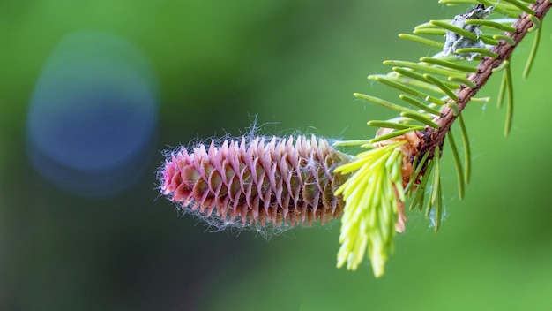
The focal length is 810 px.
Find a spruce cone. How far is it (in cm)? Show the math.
Position in the image: (258, 181)
Opposite edges: (160, 178), (343, 181)
Apparent size = √((343 - 160)² + (181 - 178)²) = 183 px
True size ≈ 4.3 cm
Depth = focal length · true size / apparent size = 810 · 4.3 / 183 = 19.0 cm
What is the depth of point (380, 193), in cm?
17.6
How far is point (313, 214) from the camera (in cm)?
19.1
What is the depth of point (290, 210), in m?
0.192
